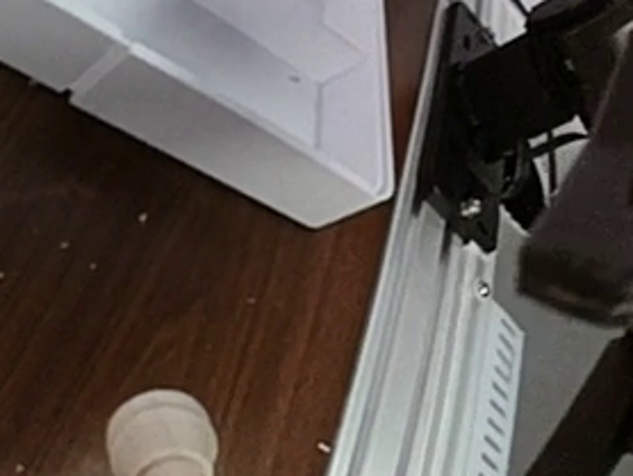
1. Could you figure out which of the spot at pixel x=71, y=342 and the spot at pixel x=294, y=276 is farther away?
spot at pixel x=294, y=276
2. Length of the straight line joining the spot at pixel x=297, y=445 and the spot at pixel x=17, y=194 (centimetres)? Just the number.
14.6
3. Find the depth of the spot at pixel x=17, y=194. I need it in centimetres. Just the number.
23.8
4. Estimate depth: the spot at pixel x=297, y=445. I need it in centimetres. Just the number.
29.8
5. Estimate how far from the lens the spot at pixel x=85, y=142 is. I need it in centimetres. Just the number.
26.6
6. Which is the closer of the two, the spot at pixel x=620, y=96 or the spot at pixel x=269, y=388?
spot at pixel x=620, y=96
7. Determine the distance from the spot at pixel x=71, y=342 to the spot at pixel x=620, y=96. I need it in centimetres. Just the number.
18.8
